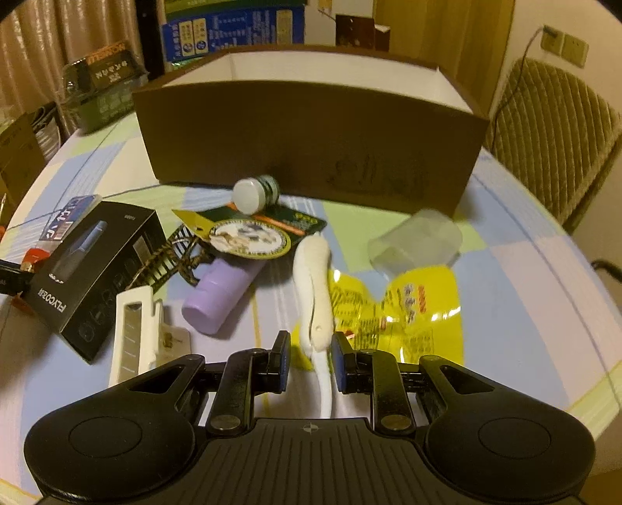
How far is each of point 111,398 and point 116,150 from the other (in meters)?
0.512

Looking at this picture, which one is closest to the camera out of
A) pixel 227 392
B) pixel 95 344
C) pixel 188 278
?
pixel 227 392

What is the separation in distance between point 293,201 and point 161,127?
174mm

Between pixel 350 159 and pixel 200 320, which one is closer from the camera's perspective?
pixel 200 320

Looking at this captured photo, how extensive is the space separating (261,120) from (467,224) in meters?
0.244

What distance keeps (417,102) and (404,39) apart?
736mm

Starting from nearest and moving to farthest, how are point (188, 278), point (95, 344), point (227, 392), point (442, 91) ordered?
point (227, 392)
point (95, 344)
point (188, 278)
point (442, 91)

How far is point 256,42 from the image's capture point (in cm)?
44.5

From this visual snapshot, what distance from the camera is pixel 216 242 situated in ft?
0.690

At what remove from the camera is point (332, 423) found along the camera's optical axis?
0.057 meters

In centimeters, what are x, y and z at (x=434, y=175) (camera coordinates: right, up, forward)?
(11.9, 9.0, 25.1)

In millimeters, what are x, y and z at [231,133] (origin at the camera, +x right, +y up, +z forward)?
(-79, 135, 259)

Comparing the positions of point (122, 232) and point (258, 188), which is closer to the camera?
point (122, 232)

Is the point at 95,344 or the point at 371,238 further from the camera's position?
the point at 371,238

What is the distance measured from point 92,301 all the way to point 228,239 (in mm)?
118

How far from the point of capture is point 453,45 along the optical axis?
2.036 ft

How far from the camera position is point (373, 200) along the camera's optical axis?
0.291 meters

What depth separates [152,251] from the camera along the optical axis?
22.8 centimetres

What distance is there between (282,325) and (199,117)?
21.7cm

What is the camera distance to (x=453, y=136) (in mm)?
213

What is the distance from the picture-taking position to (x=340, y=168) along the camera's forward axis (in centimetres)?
26.9

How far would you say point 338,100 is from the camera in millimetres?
215

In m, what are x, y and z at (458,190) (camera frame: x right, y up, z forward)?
(0.148, 0.078, 0.256)
